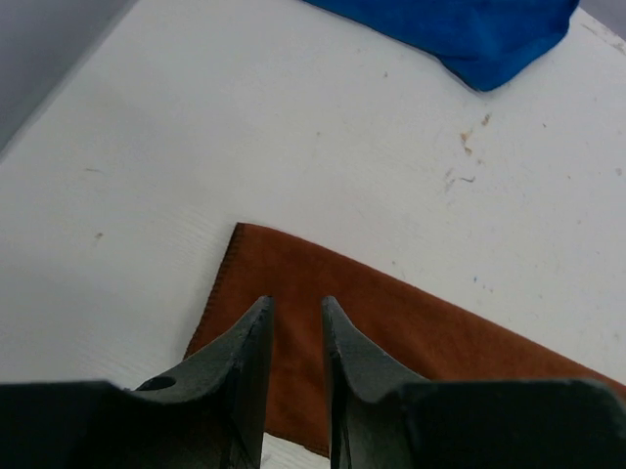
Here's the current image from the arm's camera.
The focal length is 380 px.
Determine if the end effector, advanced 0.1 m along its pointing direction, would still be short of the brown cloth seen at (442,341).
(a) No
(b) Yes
(a)

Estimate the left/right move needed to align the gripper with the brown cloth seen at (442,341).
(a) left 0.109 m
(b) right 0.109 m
(b)

